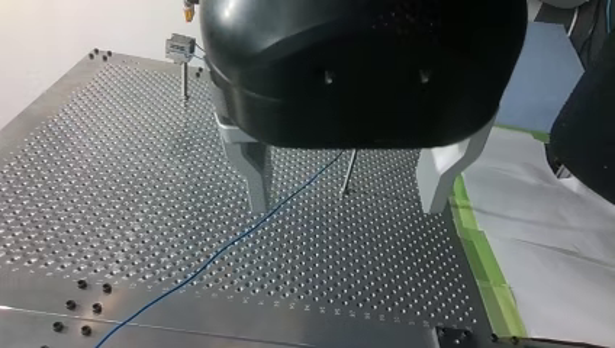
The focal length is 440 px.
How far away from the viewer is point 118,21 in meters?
1.454

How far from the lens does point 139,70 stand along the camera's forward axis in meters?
1.005

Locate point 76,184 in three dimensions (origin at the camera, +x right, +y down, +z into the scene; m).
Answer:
(-0.358, -0.004, 0.671)

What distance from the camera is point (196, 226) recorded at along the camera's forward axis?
25.45 inches

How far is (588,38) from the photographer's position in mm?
1342

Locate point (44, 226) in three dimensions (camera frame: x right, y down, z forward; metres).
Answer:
(-0.361, 0.053, 0.595)

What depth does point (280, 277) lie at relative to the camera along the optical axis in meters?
0.601

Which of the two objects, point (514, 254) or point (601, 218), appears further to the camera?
point (601, 218)

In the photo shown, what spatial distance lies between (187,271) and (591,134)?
2.942 feet

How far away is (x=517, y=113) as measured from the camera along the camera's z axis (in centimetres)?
120.9

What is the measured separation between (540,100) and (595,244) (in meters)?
0.569

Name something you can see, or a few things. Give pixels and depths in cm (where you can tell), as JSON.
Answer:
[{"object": "perforated table", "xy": [109, 180], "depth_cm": 69.3}, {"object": "blue cable", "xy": [231, 245]}, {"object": "thin post", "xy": [350, 173], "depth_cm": 75.6}]

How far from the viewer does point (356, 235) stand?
2.280ft

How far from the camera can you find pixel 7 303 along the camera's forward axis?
49.7 centimetres

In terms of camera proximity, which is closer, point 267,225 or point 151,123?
point 267,225

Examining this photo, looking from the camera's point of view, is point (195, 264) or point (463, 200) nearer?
point (195, 264)

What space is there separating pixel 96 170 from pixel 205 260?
25.8 cm

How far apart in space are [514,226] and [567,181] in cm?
28.9
